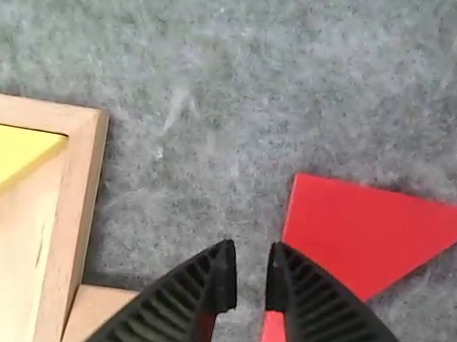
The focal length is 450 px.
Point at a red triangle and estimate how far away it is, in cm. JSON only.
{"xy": [369, 228], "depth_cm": 15.2}
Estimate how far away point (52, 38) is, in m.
0.170
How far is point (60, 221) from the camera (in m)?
0.156
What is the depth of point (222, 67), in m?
0.165
